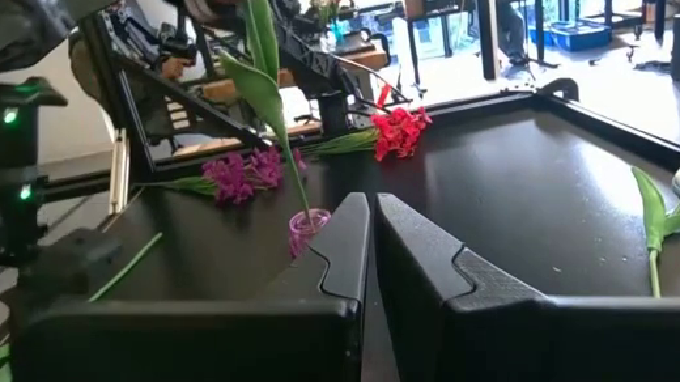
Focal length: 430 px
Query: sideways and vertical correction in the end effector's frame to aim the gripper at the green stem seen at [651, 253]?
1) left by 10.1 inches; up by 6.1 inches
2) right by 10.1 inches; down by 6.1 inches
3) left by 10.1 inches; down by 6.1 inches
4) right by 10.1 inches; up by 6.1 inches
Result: 2) right by 10.1 inches; down by 6.1 inches
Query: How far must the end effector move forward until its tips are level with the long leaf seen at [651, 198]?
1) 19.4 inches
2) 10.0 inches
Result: 2) 10.0 inches
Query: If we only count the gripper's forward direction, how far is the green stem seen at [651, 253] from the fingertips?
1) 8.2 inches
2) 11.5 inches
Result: 1) 8.2 inches
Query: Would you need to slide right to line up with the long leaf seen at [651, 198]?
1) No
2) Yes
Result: 2) Yes
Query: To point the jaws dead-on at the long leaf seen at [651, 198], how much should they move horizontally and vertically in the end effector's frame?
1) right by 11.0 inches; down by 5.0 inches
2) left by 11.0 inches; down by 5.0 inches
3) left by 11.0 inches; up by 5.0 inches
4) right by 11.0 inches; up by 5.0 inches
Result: 1) right by 11.0 inches; down by 5.0 inches
